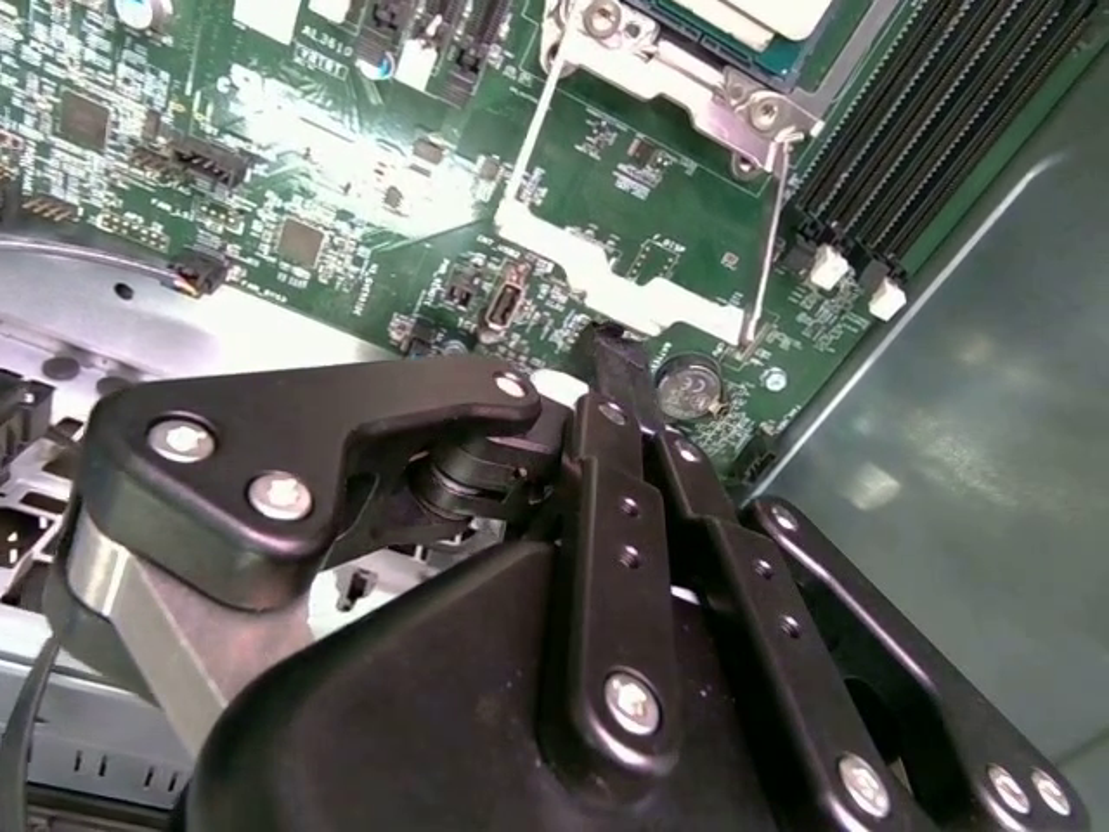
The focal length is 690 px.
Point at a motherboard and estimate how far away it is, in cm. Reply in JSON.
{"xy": [730, 181], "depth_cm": 18.2}
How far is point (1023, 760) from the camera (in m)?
0.088
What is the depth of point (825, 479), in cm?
20.6
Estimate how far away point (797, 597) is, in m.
0.095
